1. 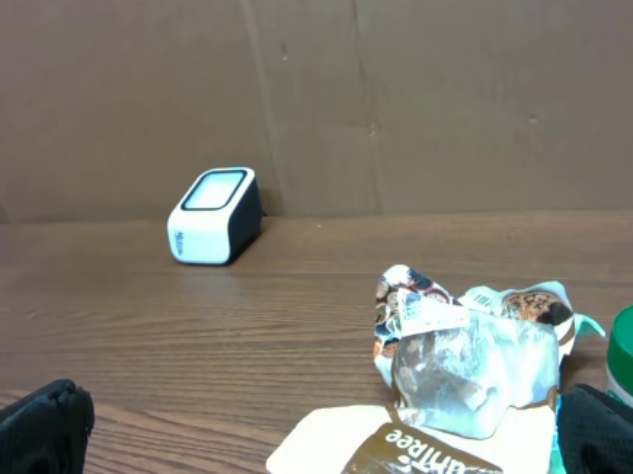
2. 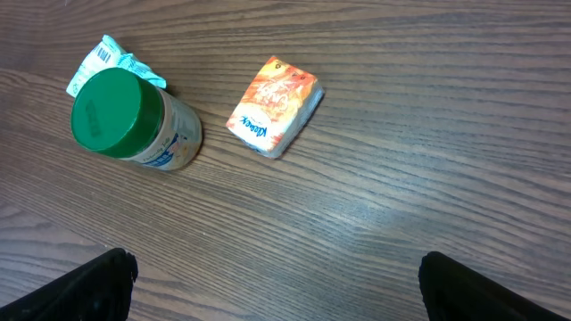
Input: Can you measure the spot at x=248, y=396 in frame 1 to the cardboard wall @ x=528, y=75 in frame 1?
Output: They're about 45.2cm apart.
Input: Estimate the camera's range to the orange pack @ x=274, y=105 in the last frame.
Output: The depth is 23.5cm.
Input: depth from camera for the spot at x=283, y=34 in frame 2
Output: Close to 28.2cm.
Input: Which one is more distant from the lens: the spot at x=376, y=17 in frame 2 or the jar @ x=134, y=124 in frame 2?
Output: The spot at x=376, y=17 in frame 2 is the farther one.
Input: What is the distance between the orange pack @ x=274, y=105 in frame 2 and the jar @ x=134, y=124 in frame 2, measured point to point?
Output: About 10.4cm apart.
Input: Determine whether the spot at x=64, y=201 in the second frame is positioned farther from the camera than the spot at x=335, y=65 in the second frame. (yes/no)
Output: Yes.
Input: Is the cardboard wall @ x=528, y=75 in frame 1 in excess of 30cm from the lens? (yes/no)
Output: Yes.
